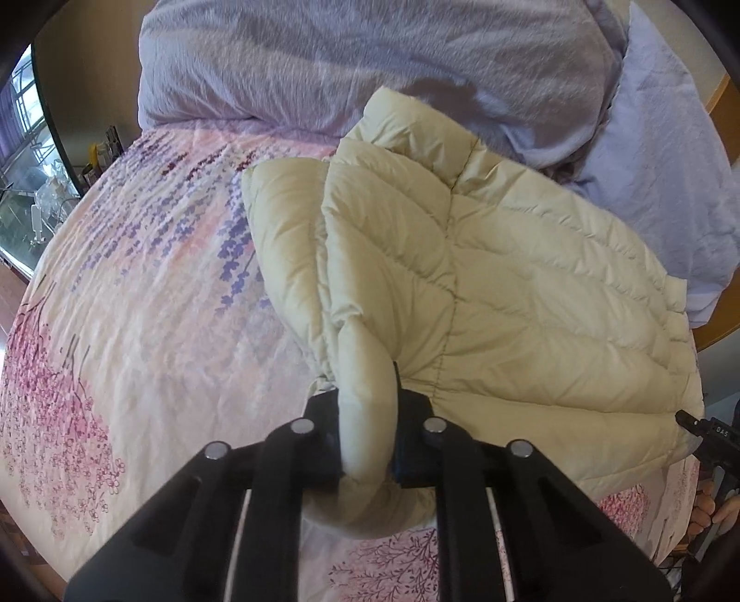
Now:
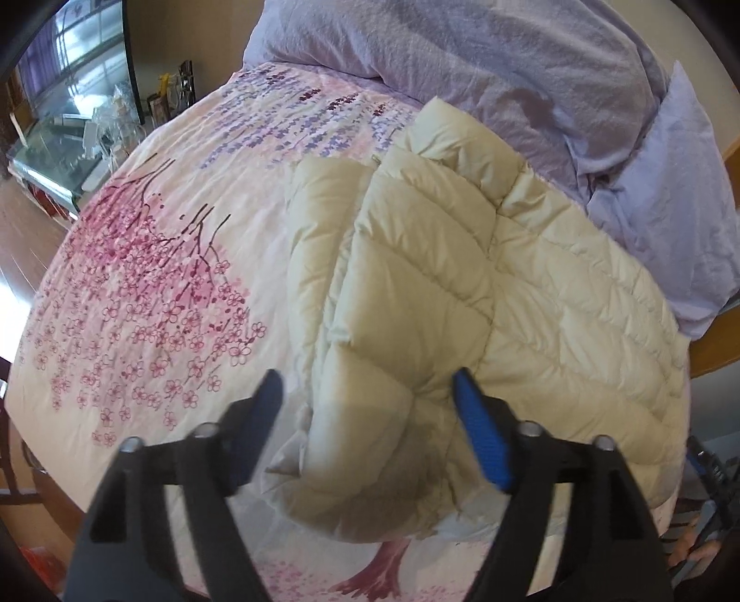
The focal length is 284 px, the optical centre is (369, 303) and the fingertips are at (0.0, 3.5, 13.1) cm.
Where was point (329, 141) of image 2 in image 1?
[175, 229]
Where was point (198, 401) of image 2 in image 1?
[99, 517]
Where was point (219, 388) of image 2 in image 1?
[108, 511]
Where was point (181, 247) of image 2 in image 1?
[63, 382]
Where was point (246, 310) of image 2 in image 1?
[109, 446]
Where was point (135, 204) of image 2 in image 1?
[35, 335]
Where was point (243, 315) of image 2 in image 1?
[109, 451]
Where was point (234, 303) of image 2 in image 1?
[101, 439]
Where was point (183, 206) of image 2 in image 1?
[61, 337]
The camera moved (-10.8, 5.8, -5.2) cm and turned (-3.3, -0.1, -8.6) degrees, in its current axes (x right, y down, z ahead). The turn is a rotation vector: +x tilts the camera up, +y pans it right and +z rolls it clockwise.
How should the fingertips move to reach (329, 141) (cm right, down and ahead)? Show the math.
Match in image 1: (175, 229)
Lens distortion: too large to triangulate
Depth by eye ≈ 23.3 cm
Right of the camera ≈ -3.7 cm
Down from the camera ≈ -15.1 cm
From the fingertips = (right, down, depth) - fingertips = (-3.7, -15.1, 23.3) - (0.0, 3.5, 13.1) = (-3.7, -18.6, 10.2) cm
Would closing now pinch that exact spot? no
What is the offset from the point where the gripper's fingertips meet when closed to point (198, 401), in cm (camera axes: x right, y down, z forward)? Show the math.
Match in image 1: (99, 517)
Lens distortion: too large to triangulate
Depth by eye ≈ 14.0 cm
Right of the camera ≈ -10.2 cm
Down from the camera ≈ 5.8 cm
From the fingertips = (right, down, depth) - fingertips = (-10.2, 5.8, 14.0) - (0.0, 3.5, 13.1) = (-10.2, 2.3, 0.9) cm
Would closing now pinch that exact spot? no
